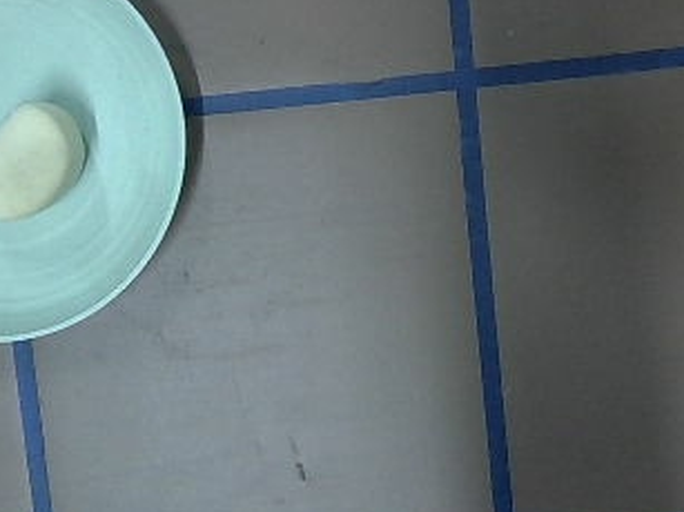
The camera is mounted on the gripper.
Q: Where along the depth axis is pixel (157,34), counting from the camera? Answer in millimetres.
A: 521 millimetres
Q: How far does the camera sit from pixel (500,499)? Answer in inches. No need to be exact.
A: 22 inches
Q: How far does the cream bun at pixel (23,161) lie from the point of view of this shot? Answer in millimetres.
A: 489 millimetres
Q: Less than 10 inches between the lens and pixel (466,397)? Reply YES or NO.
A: NO
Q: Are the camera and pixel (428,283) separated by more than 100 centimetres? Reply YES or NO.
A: NO
